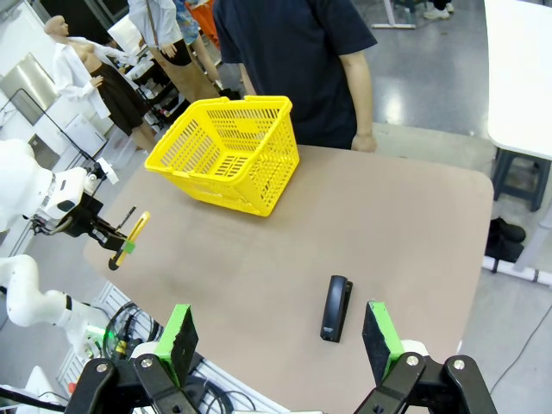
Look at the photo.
### Camera distance of the stapler at (335, 307) in m?
~0.52 m

### Does the camera see the point at (40, 25) at a greater distance than the point at (188, 33)? (Y/N)
Y

### Could you estimate how far the point at (142, 83) is from the camera in m?
~2.79 m

### What depth does the camera see the point at (360, 111) at in m?
~0.91 m

